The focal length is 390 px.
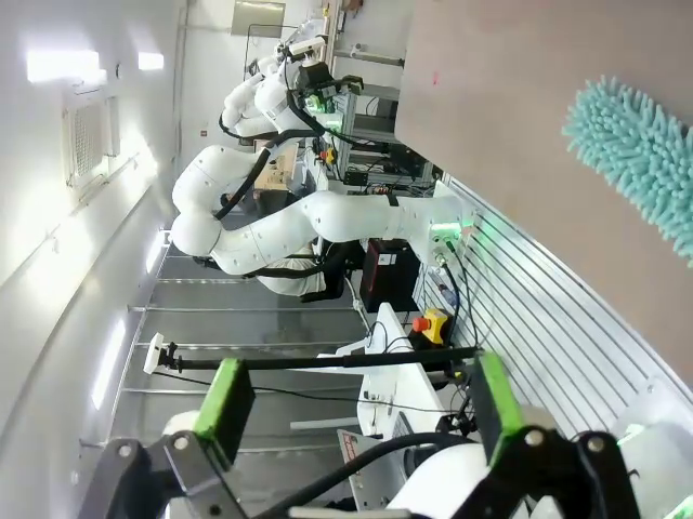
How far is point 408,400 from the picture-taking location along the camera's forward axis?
1.063m

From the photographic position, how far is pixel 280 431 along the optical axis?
115.14 inches

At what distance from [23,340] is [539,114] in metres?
2.571

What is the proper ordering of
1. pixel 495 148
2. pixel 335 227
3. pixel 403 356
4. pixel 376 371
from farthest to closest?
pixel 376 371
pixel 335 227
pixel 403 356
pixel 495 148

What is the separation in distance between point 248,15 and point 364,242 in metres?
4.650

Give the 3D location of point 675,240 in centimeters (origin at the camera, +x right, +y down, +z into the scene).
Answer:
(33.8, -2.7, 29.9)

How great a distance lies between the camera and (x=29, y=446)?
1636mm

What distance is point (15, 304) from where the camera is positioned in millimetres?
1650

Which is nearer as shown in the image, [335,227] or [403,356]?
[403,356]

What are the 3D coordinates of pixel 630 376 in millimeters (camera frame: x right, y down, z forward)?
(438, 169, 472)

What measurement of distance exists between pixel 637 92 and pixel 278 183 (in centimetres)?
327.1

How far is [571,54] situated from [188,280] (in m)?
4.653

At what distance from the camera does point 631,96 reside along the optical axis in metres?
0.328

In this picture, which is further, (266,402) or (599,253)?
(266,402)

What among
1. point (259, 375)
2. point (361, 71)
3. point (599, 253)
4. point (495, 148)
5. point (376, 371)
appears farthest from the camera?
point (259, 375)

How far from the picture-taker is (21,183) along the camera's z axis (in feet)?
5.480

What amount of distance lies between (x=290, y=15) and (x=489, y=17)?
5.724 metres

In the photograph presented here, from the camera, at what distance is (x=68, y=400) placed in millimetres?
2267

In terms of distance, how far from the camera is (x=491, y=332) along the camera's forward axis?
869mm

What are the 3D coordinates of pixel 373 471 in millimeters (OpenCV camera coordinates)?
(78, 590, 1020)

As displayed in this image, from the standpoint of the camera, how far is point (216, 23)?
16.608ft

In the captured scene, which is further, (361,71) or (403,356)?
(361,71)

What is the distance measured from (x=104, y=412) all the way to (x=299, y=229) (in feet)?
9.474
